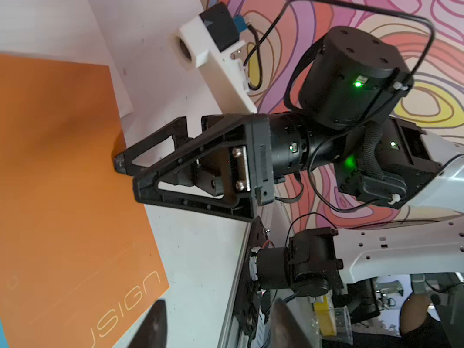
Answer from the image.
If the gripper moves right in the camera's view, relative to the orange notebook is it heading toward it or away from it? Format: JSON

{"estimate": "away from it"}

If the image were mirrored left to right before planning, on which side, right or left, would the orange notebook appear? Format: JSON

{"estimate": "right"}

